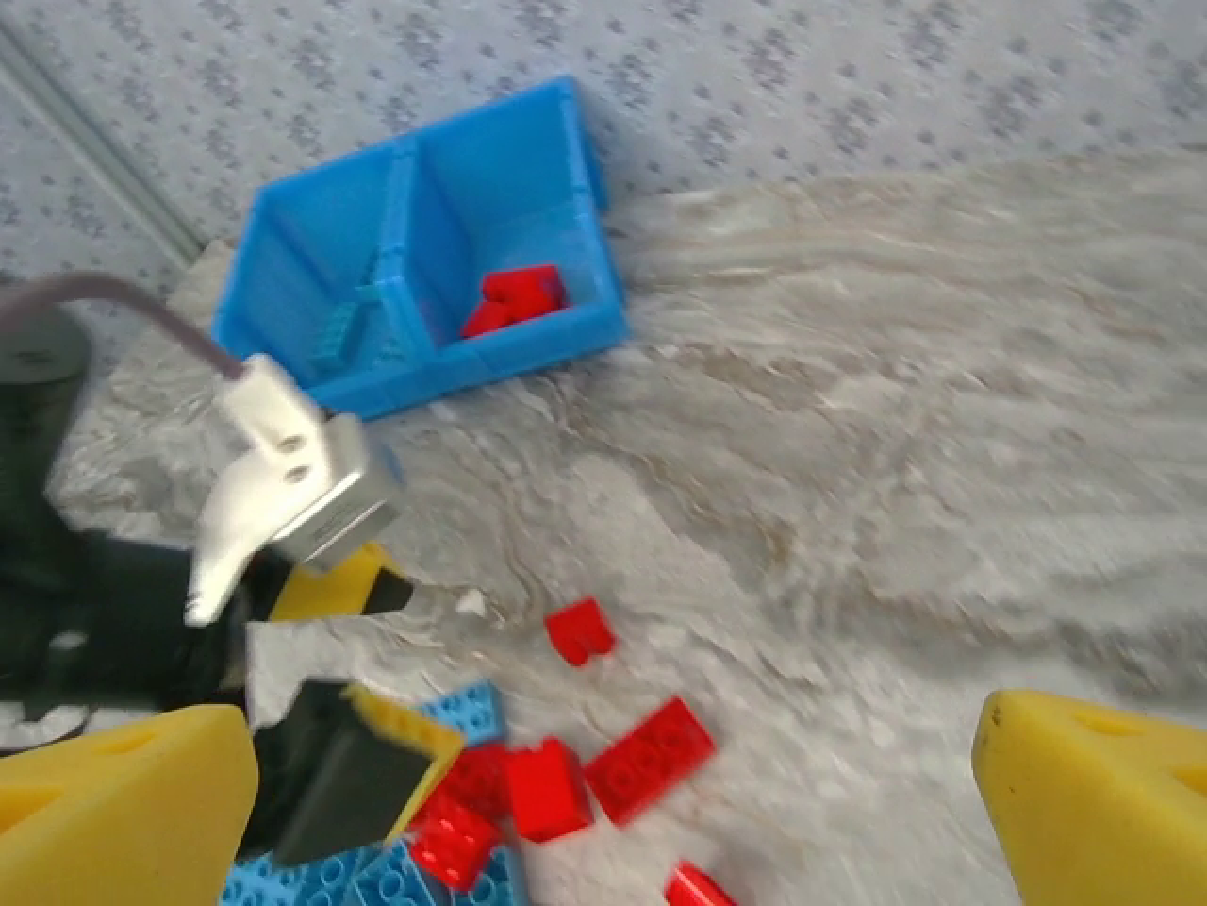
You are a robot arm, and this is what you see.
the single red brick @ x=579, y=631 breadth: 3.3 centimetres
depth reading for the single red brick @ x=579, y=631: 41.8 centimetres
